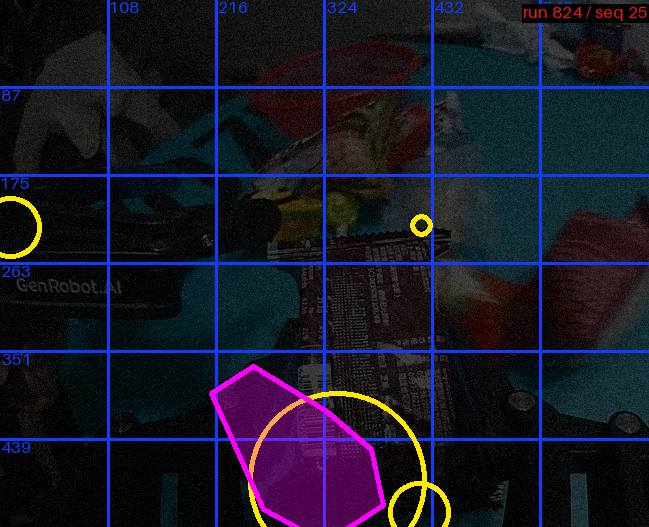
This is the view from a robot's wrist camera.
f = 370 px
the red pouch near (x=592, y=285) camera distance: 4.2 in
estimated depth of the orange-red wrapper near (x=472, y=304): 6.4 in
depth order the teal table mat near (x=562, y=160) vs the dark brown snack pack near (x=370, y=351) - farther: The teal table mat
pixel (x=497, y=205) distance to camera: 9.1 in
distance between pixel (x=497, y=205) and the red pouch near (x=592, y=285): 5.4 in
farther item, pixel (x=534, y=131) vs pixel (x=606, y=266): Pixel (x=534, y=131)
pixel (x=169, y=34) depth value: 45.8 in
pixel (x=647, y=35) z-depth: 11.1 in
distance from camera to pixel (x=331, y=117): 11.5 in
